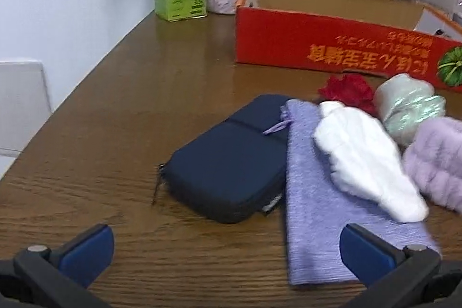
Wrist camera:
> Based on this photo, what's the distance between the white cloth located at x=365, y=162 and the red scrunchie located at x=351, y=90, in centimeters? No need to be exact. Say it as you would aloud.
Eleven centimetres.
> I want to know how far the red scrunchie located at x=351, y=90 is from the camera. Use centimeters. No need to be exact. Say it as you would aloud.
Thirty-one centimetres.
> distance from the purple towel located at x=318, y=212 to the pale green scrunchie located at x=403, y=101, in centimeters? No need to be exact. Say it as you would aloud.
Fourteen centimetres.
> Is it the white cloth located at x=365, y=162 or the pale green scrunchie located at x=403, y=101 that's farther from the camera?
The pale green scrunchie.
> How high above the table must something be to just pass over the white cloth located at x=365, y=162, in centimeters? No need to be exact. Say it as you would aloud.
Four centimetres.
